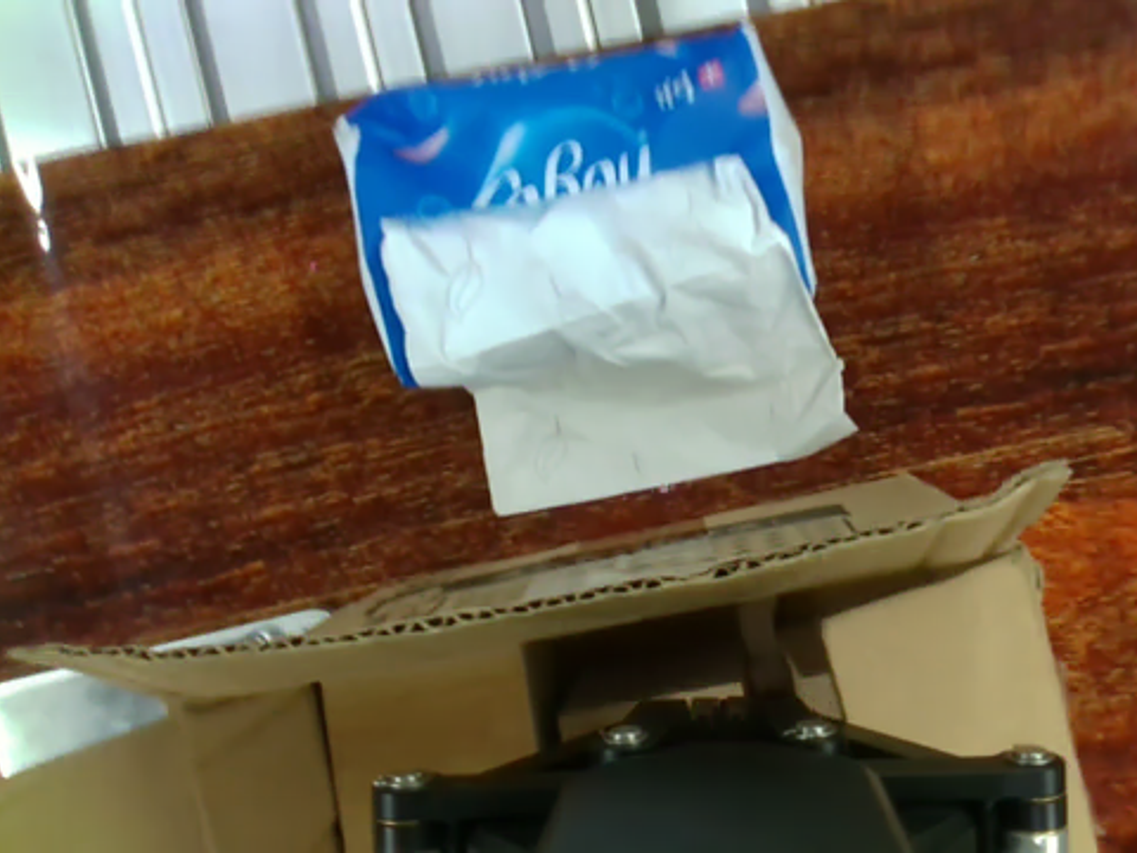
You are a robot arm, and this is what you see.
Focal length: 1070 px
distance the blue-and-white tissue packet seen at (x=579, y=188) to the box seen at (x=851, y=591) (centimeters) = 16.4
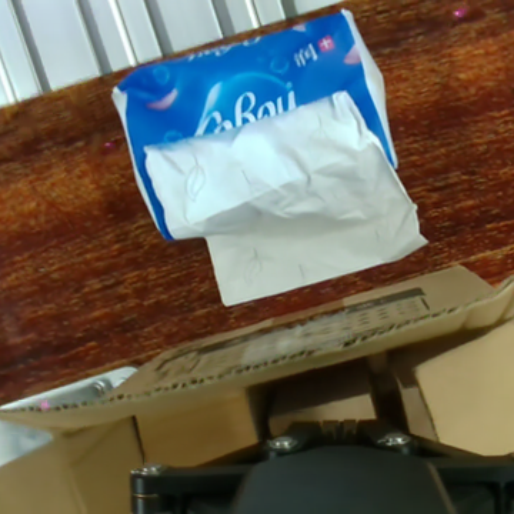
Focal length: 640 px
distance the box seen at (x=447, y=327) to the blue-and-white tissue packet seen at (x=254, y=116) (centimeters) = 17.2
